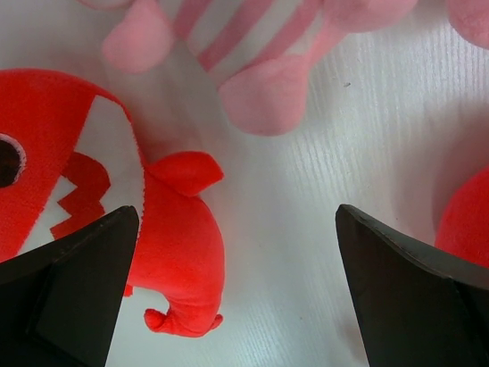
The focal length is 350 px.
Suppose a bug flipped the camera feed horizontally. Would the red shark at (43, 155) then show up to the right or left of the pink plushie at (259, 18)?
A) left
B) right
B
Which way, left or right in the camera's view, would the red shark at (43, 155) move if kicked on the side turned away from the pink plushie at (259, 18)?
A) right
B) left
A
